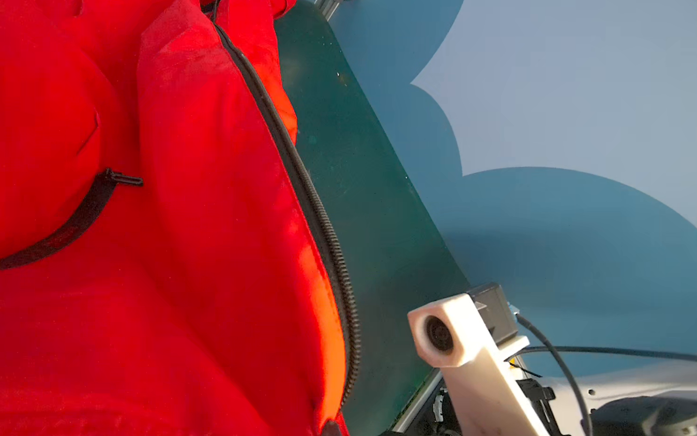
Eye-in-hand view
<question>whether the spot at (522, 204) is farther from the viewer than the spot at (369, 394)
[a] No [b] Yes</question>
<answer>[b] Yes</answer>
<question>whether the spot at (259, 91) is farther from the viewer than the spot at (477, 137)
[a] Yes [b] No</question>
<answer>[b] No</answer>
<question>whether the spot at (574, 271) is farther from the viewer than the spot at (324, 186)
[a] Yes [b] No</question>
<answer>[a] Yes</answer>
<question>please estimate depth for the spot at (558, 168)
[a] 98.6 centimetres [b] 59.5 centimetres</question>
<answer>[b] 59.5 centimetres</answer>
<question>What distance is there between the spot at (369, 394) and the spot at (522, 204)?
[a] 44.7 centimetres [b] 22.1 centimetres</question>
<answer>[a] 44.7 centimetres</answer>
<question>Estimate the distance that separates the spot at (324, 186) and the spot at (574, 271).
[a] 47.2 centimetres [b] 15.1 centimetres [c] 26.7 centimetres [d] 83.4 centimetres</question>
<answer>[a] 47.2 centimetres</answer>
